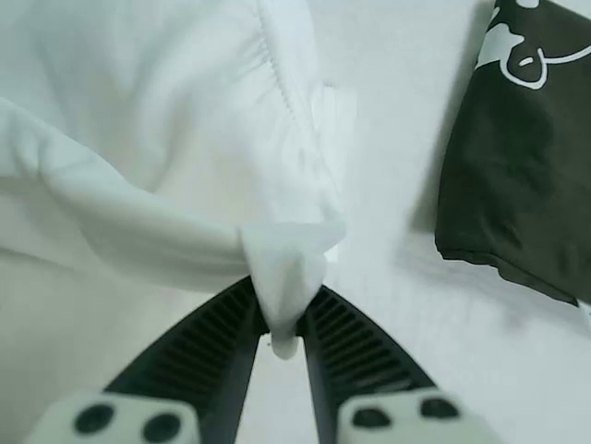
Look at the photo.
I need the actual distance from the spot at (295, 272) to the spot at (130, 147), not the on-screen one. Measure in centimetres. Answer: 11.3 cm
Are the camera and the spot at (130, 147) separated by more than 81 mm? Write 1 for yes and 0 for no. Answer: 1
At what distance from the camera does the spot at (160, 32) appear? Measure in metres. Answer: 0.197 m
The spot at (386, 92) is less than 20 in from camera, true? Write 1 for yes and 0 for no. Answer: 1
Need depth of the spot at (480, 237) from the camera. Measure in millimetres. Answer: 196 mm
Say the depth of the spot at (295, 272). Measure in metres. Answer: 0.131 m
